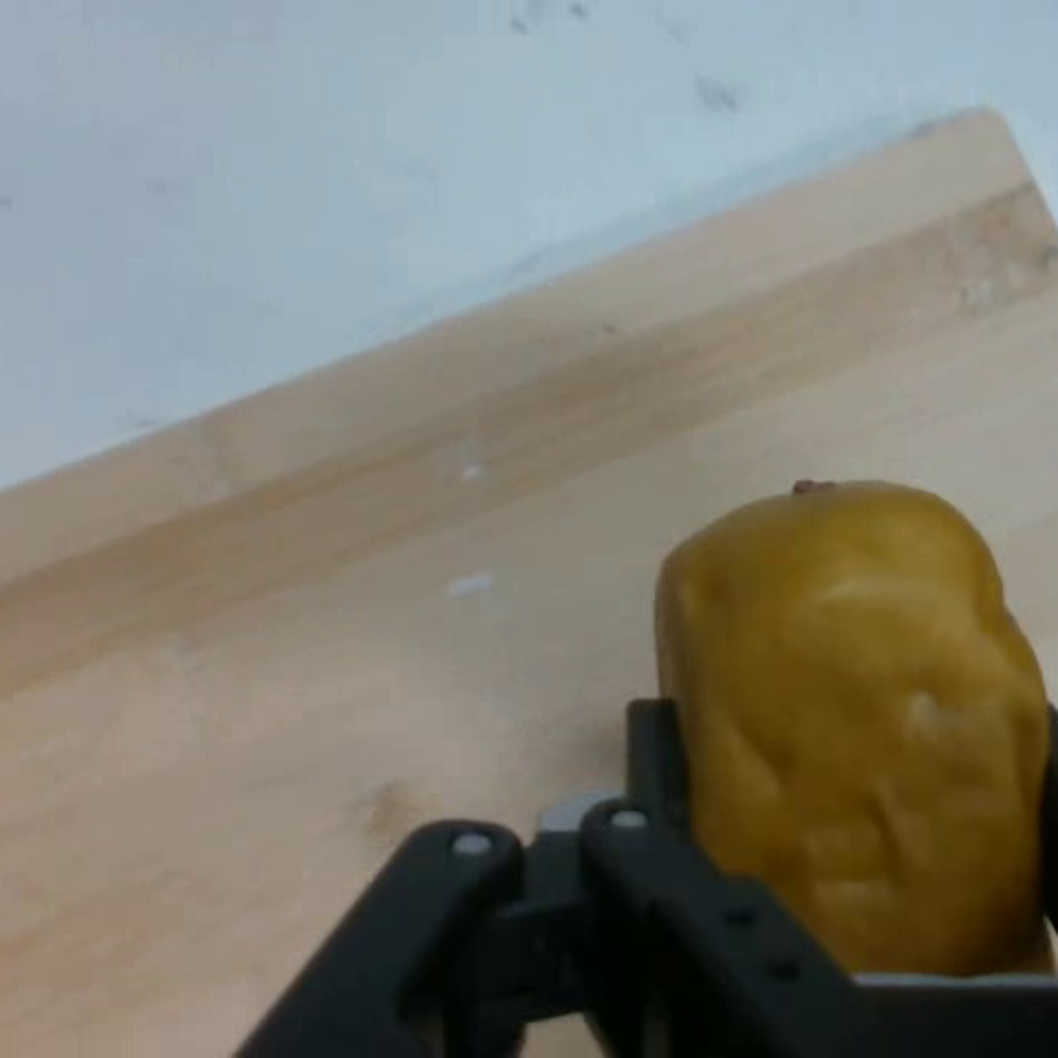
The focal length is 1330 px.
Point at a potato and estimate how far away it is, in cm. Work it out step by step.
Location: (862, 686)
Edges: (682, 731), (1048, 728)
Apparent size = √((1048 − 682)² + (731 − 728)²) = 366 px
Real size ≈ 4.3 cm
Distance = focal length × real size ÷ apparent size = 1330 × 4.3 ÷ 366 = 15.6 cm
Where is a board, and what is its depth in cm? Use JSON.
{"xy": [358, 620], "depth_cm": 28.4}
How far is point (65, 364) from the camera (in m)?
0.304
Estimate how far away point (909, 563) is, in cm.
16.0
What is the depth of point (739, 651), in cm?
16.1
